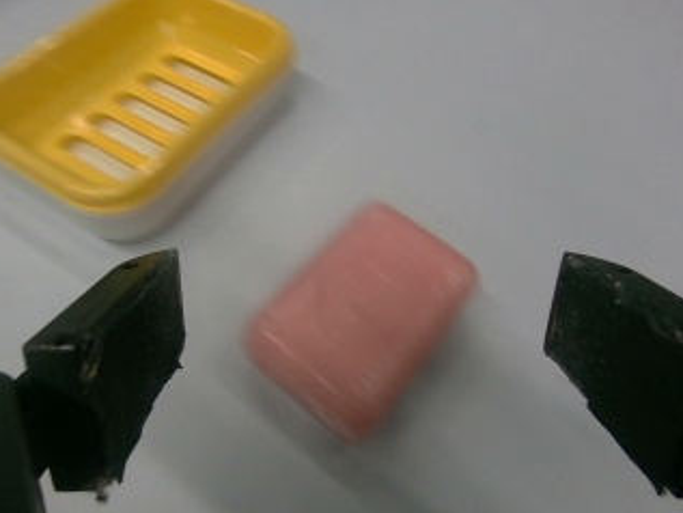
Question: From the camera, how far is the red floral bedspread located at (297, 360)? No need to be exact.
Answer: not found

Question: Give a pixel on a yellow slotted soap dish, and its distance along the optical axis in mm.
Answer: (130, 104), 219 millimetres

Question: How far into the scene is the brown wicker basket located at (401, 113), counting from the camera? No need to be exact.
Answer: not in frame

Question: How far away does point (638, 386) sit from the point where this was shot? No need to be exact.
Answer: 72 millimetres

